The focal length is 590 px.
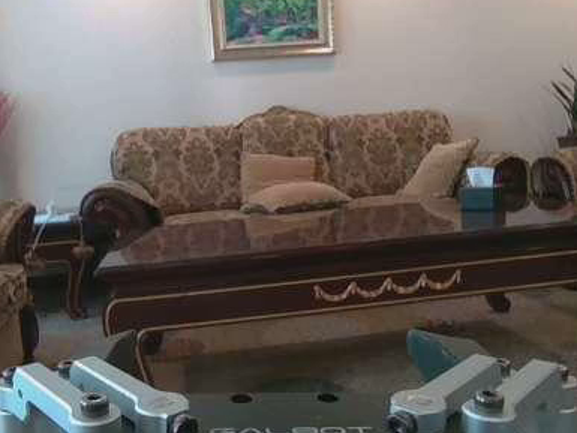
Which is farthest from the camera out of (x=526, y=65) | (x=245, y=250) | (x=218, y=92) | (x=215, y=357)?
(x=526, y=65)

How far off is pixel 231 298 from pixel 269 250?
0.594 ft

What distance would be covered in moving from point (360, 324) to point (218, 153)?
1456 millimetres

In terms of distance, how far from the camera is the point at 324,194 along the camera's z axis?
3.083 metres

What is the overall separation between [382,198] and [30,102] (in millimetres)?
2292

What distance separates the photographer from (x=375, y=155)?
370.7cm

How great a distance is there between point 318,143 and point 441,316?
1437mm

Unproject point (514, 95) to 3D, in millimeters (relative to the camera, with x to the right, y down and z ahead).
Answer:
(1573, -850, 4226)

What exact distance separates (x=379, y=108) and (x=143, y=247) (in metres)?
2.534

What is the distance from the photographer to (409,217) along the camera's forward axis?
219.7cm

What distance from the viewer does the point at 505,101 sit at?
4217 millimetres

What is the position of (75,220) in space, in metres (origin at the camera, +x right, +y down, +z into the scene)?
(-1.080, 0.023, 2.914)

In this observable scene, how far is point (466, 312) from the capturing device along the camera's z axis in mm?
2748

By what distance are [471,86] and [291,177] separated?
5.057 ft

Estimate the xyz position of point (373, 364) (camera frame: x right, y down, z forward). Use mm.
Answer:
(308, 541, 2189)

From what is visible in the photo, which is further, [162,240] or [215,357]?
[215,357]

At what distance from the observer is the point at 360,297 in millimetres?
1813

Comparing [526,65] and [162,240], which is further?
[526,65]

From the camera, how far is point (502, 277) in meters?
1.896

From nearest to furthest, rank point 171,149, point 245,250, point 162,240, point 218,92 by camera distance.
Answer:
point 245,250, point 162,240, point 171,149, point 218,92

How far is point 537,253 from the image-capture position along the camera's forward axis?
1904mm

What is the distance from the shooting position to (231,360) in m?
2.316
